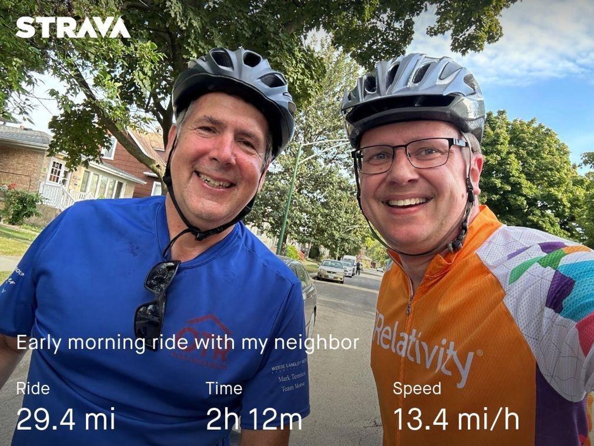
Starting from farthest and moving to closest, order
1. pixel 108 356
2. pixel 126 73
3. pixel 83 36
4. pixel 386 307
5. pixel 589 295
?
pixel 126 73 → pixel 83 36 → pixel 386 307 → pixel 108 356 → pixel 589 295

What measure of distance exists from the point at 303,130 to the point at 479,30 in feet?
48.1

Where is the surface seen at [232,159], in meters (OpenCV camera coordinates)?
(-0.31, -0.31, 1.86)

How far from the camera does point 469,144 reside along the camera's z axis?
1915 millimetres

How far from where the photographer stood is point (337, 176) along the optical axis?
81.1 ft

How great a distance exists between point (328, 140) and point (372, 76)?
1587 centimetres

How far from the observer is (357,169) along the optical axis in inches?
89.0

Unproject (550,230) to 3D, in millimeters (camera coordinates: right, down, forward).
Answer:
(14381, 412, 21578)

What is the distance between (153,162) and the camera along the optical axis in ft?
36.8

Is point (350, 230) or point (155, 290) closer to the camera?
point (155, 290)

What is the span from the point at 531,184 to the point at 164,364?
2574 cm

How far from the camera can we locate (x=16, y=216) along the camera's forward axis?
55.8 feet

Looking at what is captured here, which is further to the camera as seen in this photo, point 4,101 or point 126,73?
point 126,73

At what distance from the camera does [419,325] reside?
5.69 ft

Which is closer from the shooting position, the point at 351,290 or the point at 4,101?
the point at 4,101

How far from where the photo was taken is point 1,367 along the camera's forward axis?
1828mm

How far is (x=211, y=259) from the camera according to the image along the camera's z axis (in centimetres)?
179

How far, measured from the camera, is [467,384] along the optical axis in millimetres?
1448

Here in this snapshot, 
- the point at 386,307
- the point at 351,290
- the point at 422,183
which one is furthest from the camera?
the point at 351,290

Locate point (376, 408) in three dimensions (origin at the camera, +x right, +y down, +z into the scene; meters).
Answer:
(1.09, 2.54, 5.21)

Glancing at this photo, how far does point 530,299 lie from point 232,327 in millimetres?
1157

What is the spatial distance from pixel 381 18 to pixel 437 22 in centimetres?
179

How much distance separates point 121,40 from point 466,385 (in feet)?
27.8
